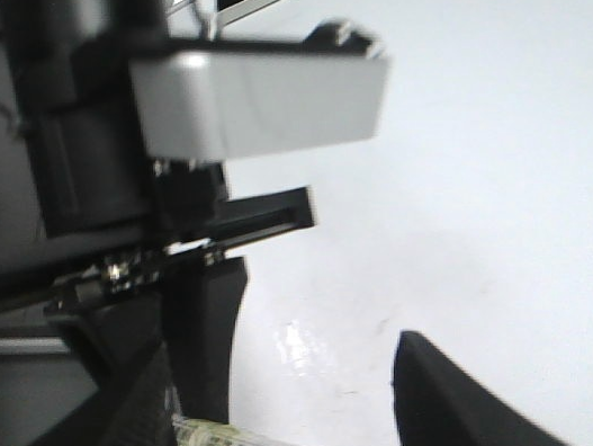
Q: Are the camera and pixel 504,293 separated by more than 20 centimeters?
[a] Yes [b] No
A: a
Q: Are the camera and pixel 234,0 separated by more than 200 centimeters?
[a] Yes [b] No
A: b
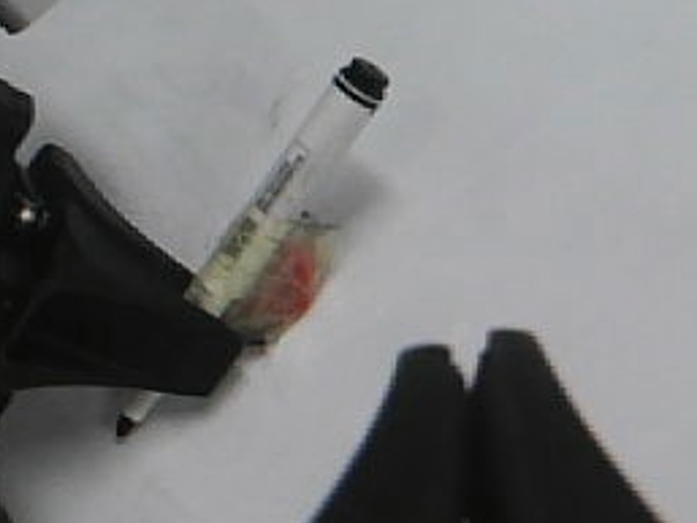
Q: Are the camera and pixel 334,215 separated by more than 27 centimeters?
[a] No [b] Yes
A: b
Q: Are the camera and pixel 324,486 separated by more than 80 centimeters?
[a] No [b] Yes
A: a
